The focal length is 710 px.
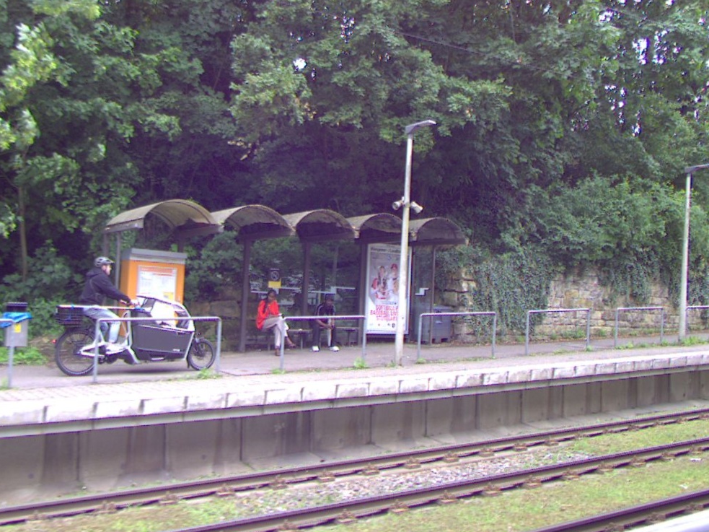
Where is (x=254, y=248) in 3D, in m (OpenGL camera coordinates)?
(-2.32, 0.39, -16.23)

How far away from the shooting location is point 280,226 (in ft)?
43.8

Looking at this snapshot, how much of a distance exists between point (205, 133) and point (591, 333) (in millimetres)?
11345

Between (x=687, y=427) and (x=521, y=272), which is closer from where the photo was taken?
(x=687, y=427)

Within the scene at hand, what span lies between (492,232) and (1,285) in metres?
12.6

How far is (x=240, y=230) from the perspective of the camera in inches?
570

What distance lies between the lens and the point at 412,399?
12.4 m

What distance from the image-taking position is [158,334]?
1095 centimetres

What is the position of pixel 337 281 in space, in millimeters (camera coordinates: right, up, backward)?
(-439, -358, -16902)

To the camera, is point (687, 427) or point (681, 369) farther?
point (681, 369)

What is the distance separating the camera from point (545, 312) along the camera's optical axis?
19113mm

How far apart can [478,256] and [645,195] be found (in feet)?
23.0

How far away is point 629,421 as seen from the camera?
13.5 metres

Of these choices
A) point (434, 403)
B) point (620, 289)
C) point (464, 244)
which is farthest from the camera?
point (620, 289)

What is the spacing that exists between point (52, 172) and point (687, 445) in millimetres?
11645

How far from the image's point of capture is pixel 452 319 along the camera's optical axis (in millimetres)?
17388

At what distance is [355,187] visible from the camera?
16735 mm

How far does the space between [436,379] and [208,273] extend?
583 centimetres

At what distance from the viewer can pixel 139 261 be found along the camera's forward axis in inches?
501

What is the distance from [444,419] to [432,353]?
1.78 meters

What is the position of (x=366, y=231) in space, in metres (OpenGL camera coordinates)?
(0.24, 0.75, -16.12)

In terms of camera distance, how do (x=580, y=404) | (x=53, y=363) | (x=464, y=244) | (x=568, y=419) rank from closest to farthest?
(x=53, y=363) < (x=568, y=419) < (x=580, y=404) < (x=464, y=244)

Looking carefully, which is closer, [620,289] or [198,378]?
[198,378]
